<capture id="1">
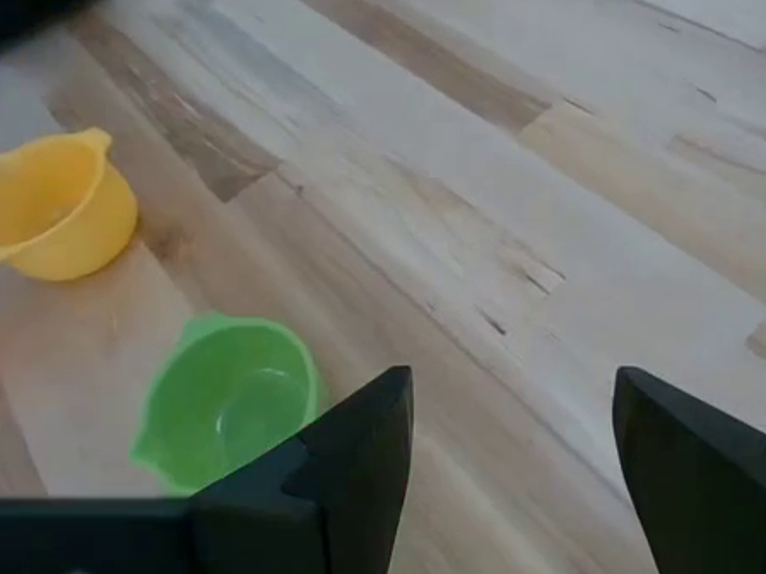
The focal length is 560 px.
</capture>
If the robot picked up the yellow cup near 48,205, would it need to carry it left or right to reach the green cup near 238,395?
right
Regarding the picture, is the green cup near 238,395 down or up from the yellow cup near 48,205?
down
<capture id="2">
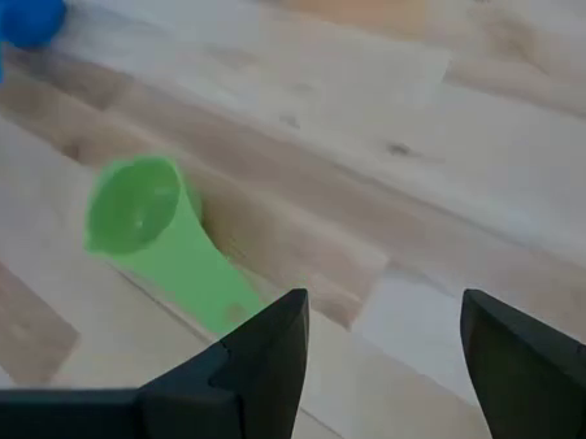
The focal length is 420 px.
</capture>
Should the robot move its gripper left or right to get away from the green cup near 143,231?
right
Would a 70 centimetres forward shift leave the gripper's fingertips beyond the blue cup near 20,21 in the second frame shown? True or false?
true
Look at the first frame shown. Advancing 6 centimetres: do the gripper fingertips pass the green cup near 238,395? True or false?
false
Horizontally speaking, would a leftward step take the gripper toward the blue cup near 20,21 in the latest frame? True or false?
true
